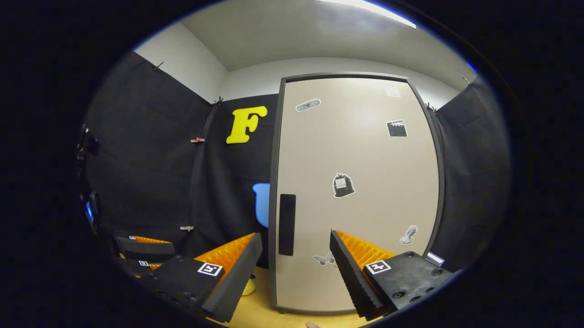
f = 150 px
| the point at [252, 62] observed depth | 143.4 centimetres |
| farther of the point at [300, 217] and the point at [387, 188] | the point at [300, 217] |
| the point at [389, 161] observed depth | 24.8 centimetres |
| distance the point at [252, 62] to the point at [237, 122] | 130.8 centimetres |
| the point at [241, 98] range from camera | 104.4 centimetres |
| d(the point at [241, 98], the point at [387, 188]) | 123.0 centimetres |
